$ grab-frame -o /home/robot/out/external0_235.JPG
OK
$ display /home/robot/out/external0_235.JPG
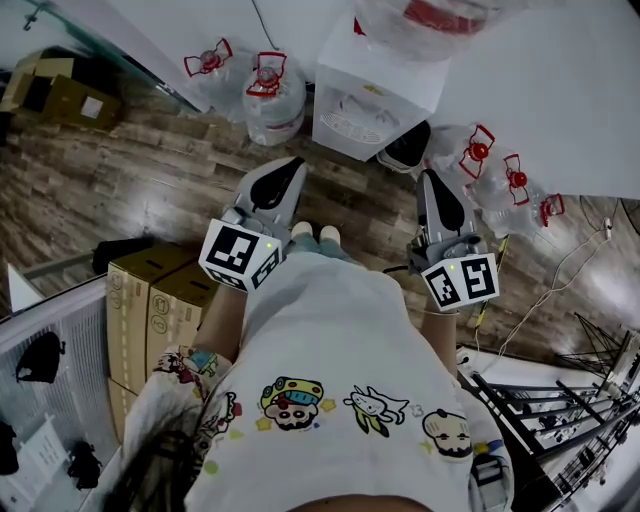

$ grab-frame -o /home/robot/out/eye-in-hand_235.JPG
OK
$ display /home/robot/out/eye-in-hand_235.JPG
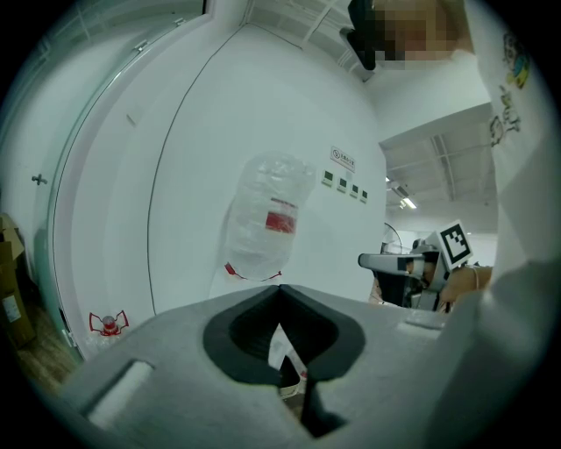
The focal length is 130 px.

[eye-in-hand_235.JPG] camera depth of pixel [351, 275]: 90.3 cm.
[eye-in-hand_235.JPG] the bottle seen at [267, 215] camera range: 40.0 cm.
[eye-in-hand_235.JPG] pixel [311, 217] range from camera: 75.9 cm.
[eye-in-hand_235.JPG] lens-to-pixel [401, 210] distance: 418.2 cm.
